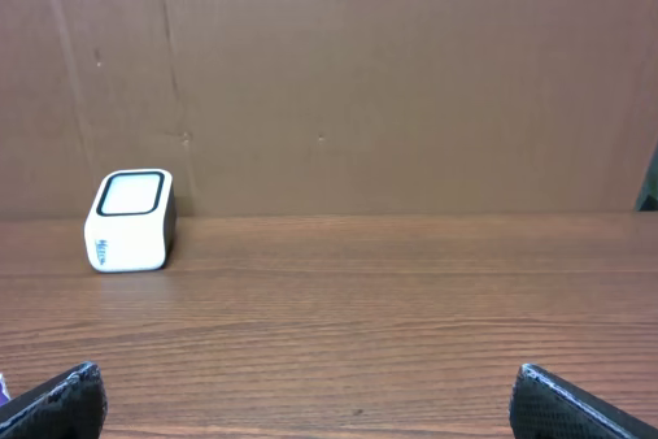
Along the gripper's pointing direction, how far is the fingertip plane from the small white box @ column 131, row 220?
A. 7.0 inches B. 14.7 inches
B

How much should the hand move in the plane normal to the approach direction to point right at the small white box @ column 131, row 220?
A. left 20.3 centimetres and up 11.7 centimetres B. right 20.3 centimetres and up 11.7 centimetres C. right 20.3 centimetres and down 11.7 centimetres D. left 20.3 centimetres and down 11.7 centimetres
D

